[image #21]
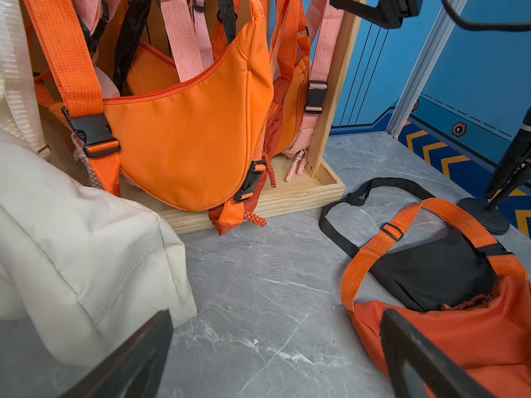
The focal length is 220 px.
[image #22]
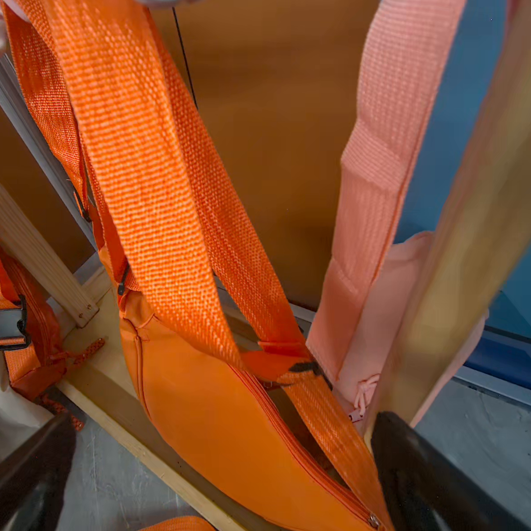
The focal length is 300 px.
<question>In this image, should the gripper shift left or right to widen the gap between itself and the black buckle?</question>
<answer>Right.</answer>
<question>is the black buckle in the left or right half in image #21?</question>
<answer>Left.</answer>
